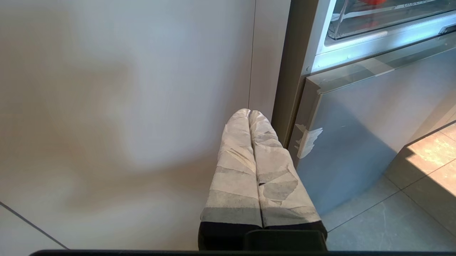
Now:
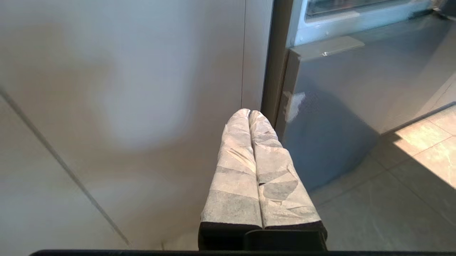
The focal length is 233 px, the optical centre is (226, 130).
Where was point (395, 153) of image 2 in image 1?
[409, 170]
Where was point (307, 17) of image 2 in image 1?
[329, 40]
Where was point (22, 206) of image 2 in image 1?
out of view
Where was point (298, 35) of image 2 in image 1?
[315, 61]
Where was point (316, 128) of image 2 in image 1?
[331, 159]
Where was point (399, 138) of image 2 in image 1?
[412, 154]
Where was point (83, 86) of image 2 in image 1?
[48, 138]
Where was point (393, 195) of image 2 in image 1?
[409, 218]
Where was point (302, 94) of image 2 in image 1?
[320, 130]
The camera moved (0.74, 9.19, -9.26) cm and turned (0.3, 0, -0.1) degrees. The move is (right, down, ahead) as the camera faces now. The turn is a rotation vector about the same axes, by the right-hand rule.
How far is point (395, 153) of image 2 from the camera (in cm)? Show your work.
In image 1: (409, 170)
Lens distortion: small
Without the rotation = (409, 170) rotated by (-0.3, 0, 0.1) degrees = (409, 172)
Parallax in y = 172 - 153 = 19 px
Pixels from centre = 172 - 130 = 42 px
Depth = (focal length * move down - pixels from centre * move ahead) / parallax = (233 * 9.19 - 42 * (-9.26)) / 19 = (2141.27 - (-388.92)) / 19 = 2530.19 / 19 = 133.2 cm
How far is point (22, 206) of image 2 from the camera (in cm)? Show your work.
In image 1: out of view, so can't triangulate
Depth ≈ 52.6 cm
